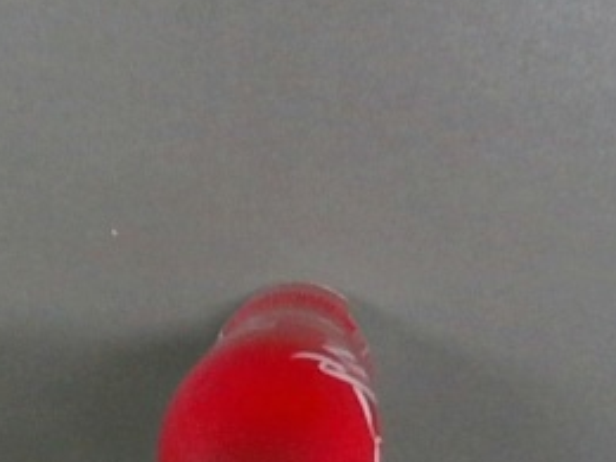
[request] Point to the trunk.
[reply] Trunk not visible.
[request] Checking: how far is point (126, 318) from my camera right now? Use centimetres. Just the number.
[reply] 31.9
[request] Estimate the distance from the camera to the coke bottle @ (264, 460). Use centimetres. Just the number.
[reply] 17.2
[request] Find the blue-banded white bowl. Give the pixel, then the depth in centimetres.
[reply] No blue-banded white bowl in view.
